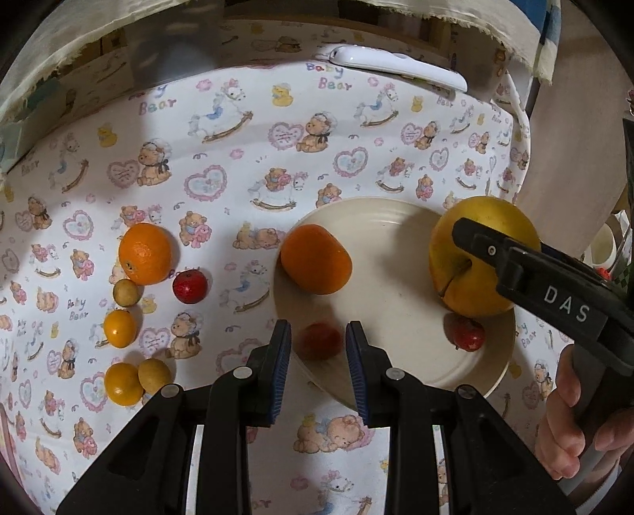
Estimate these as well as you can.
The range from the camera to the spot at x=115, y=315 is 5.1 inches.
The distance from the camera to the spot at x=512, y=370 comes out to 5.6 inches.
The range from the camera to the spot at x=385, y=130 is 7.8 inches.
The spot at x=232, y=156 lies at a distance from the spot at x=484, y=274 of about 7.8 inches.
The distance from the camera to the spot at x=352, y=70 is 5.8 inches.
